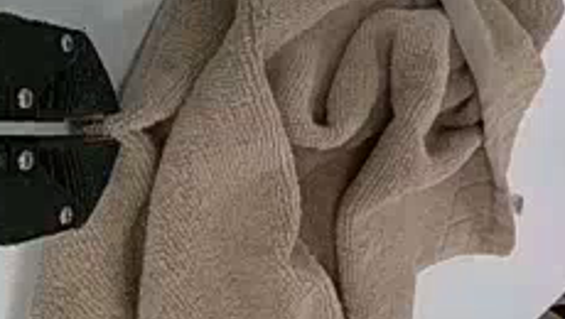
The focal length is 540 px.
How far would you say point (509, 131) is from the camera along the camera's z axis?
0.317 m

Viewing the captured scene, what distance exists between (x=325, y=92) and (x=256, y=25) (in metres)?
0.069

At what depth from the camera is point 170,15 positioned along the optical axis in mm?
201

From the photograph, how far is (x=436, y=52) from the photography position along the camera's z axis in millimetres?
251

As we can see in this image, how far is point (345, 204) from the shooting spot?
26.7 centimetres

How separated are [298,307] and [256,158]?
7.6 cm

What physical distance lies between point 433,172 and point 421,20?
0.076m

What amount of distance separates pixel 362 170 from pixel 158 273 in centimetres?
11.2

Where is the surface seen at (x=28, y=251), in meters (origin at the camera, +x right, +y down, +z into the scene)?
(-0.103, 0.037, 0.221)

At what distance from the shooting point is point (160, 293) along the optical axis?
0.215 metres

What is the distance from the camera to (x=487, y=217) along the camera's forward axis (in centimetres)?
38.1

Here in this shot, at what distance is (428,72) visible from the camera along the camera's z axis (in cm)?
25.0

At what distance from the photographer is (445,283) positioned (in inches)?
17.03

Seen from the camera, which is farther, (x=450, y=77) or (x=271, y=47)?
(x=450, y=77)

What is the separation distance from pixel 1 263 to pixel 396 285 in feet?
0.645

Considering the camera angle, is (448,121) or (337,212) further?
(448,121)

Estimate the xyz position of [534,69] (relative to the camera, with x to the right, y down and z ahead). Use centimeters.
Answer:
(13.8, -4.9, 28.5)

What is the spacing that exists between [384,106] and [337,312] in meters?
0.104

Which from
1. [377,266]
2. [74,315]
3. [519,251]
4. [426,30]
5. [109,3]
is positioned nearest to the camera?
[109,3]

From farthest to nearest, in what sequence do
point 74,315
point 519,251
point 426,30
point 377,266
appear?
point 519,251
point 377,266
point 426,30
point 74,315

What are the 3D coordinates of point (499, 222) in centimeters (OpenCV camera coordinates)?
(15.8, 4.5, 38.5)

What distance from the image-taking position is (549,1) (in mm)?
282

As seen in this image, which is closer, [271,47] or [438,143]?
[271,47]
